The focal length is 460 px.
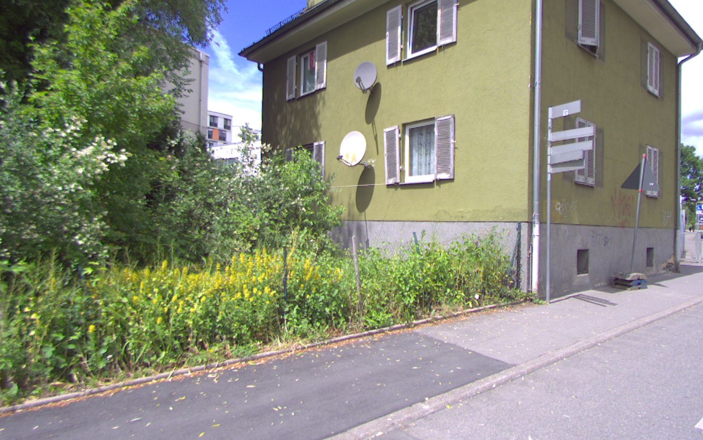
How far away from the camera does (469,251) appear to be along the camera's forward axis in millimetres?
7973

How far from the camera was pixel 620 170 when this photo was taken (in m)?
10.9

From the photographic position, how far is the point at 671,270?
1347 cm

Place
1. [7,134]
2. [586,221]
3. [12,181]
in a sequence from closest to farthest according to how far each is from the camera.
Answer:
[7,134] < [12,181] < [586,221]

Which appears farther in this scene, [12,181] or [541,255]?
[541,255]

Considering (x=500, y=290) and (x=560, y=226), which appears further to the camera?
(x=560, y=226)

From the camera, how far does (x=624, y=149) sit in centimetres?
1109

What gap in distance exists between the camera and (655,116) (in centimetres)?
1256

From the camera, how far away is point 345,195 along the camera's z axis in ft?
39.6

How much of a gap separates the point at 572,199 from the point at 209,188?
7.04 metres

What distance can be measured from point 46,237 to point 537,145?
24.5ft

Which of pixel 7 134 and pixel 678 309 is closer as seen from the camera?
pixel 7 134

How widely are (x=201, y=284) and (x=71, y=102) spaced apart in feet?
8.37

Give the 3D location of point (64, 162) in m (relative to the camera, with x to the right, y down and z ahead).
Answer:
(-2.99, -0.57, 4.73)

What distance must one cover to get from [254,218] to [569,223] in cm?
623

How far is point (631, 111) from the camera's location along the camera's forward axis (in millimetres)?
11347

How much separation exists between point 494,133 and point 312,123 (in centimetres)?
603

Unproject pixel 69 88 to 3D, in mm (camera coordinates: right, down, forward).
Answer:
(-3075, -1376, 4938)

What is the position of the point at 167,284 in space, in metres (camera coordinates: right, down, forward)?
(-1.96, 0.66, 4.85)

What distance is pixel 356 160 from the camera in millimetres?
11024

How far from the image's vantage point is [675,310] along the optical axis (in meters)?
7.93

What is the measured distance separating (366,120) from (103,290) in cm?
831

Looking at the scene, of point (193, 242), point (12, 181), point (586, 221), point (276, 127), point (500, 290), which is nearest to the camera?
point (12, 181)
